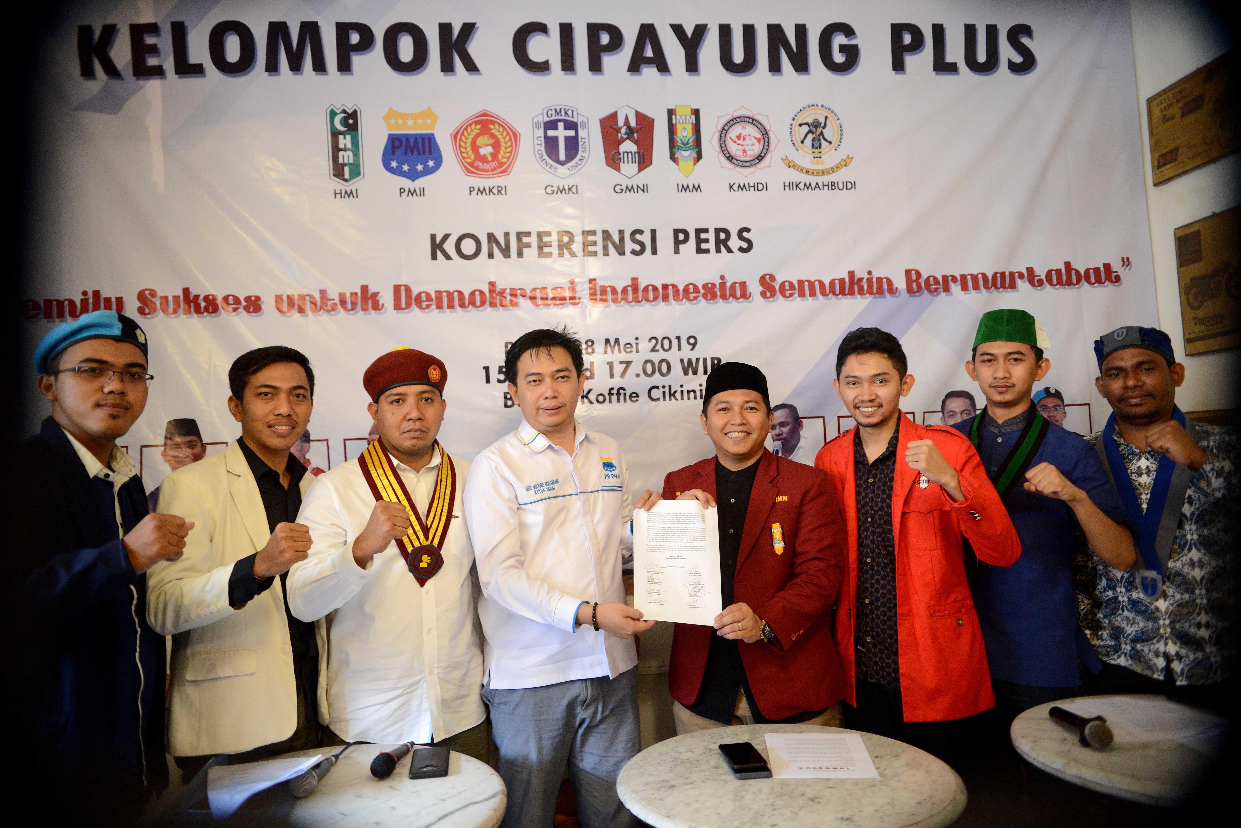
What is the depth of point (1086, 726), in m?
1.823
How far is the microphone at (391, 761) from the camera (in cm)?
185.5
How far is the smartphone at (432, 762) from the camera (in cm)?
188.5
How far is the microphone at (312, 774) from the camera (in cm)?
180.0
